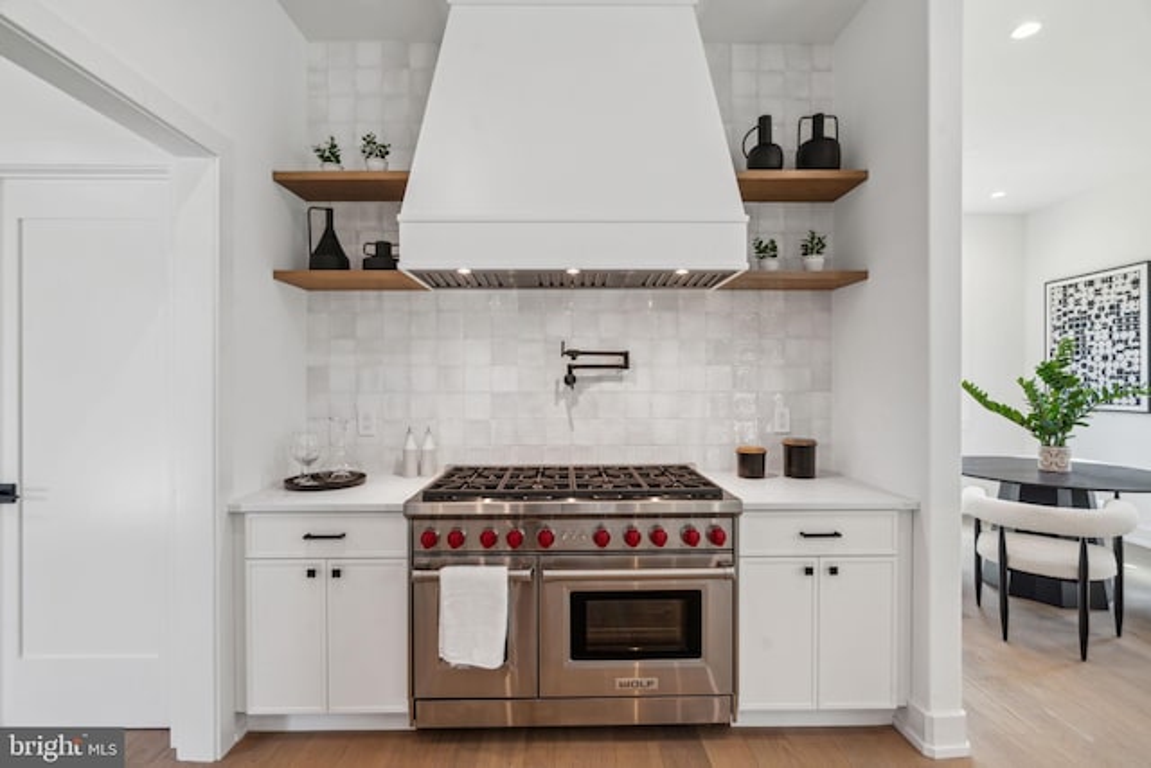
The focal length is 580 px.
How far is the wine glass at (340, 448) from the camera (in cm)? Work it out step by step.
Endpoints: (340, 417), (340, 473)
Physical size ≈ 28.2 cm
Size in the image = 473 - 417 = 56 px
Distance = focal length * physical size / size in the image = 580 * 28.2 / 56 = 292.1 cm
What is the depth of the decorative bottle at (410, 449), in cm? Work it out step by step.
Endpoints: (410, 427), (410, 477)
Physical size ≈ 24.2 cm
Size in the image = 477 - 427 = 50 px
Distance = focal length * physical size / size in the image = 580 * 24.2 / 50 = 280.7 cm
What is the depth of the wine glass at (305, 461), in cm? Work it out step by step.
Endpoints: (304, 431), (307, 485)
Physical size ≈ 23.4 cm
Size in the image = sqrt((307 - 304)^2 + (485 - 431)^2) = 54 px
Distance = focal length * physical size / size in the image = 580 * 23.4 / 54 = 251.3 cm
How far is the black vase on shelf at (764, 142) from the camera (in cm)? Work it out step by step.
Endpoints: (763, 114), (763, 170)
Physical size ≈ 26.0 cm
Size in the image = 170 - 114 = 56 px
Distance = focal length * physical size / size in the image = 580 * 26.0 / 56 = 269.3 cm
